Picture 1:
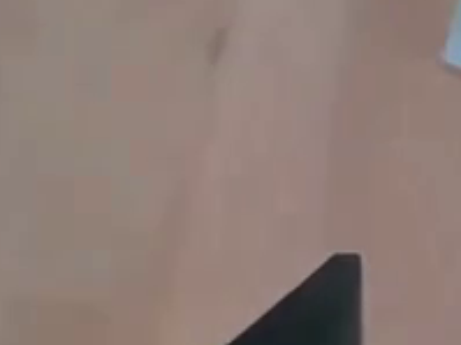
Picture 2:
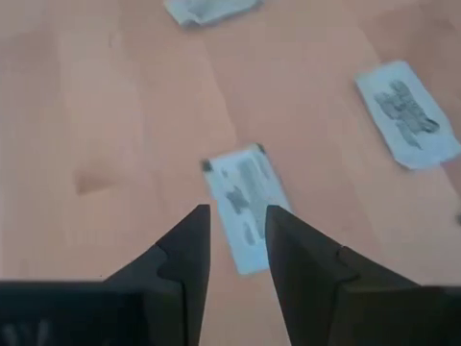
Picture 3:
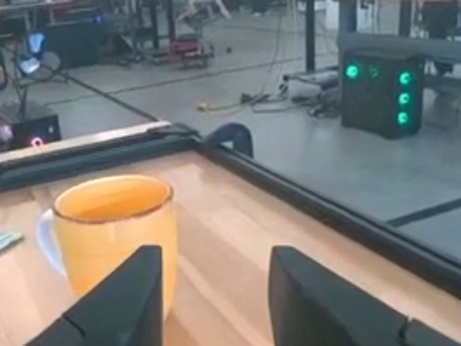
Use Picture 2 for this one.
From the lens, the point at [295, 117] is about 173 mm away.
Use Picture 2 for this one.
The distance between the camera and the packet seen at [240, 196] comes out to 159 mm.
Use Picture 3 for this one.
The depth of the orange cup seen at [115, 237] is 365 mm.
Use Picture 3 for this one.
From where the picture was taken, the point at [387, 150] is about 3394 mm away.
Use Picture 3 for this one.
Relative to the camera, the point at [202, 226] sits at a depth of 592 mm.
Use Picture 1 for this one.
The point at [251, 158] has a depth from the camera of 274 mm.
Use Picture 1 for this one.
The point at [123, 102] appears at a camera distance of 287 mm.
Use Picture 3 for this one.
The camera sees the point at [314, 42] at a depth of 4526 mm.
